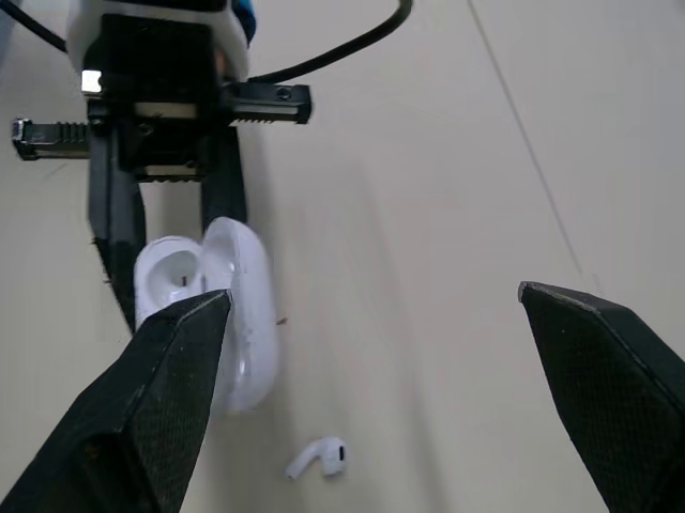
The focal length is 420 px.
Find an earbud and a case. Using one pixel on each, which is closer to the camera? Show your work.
Earbud: at (331, 455), depth ≈ 20.9 cm
Case: at (230, 322), depth ≈ 10.3 cm
Comparison: 10.3 < 20.9
Closer: case
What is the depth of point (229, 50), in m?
0.139
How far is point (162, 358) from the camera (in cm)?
6.6
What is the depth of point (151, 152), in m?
0.146
